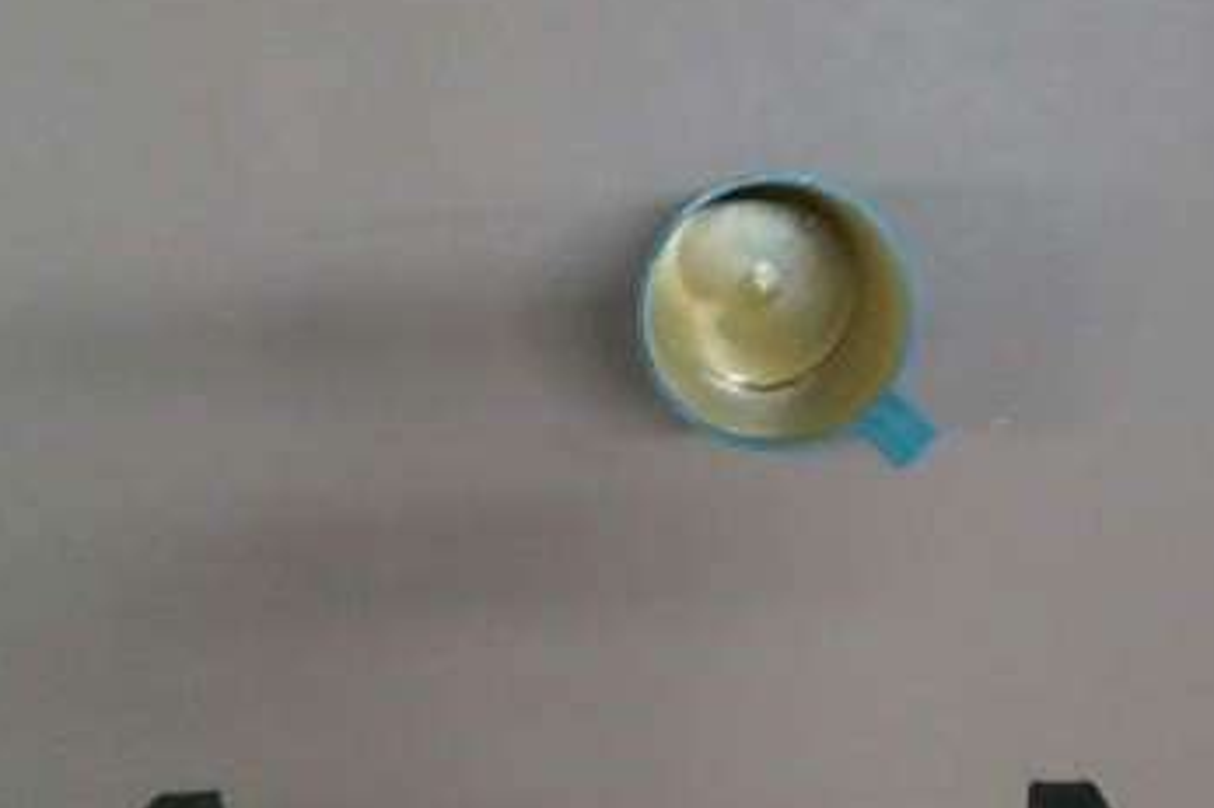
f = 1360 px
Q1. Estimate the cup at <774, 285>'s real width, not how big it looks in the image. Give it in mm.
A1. Approx. 94 mm

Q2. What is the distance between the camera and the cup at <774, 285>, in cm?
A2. Approx. 49.0 cm

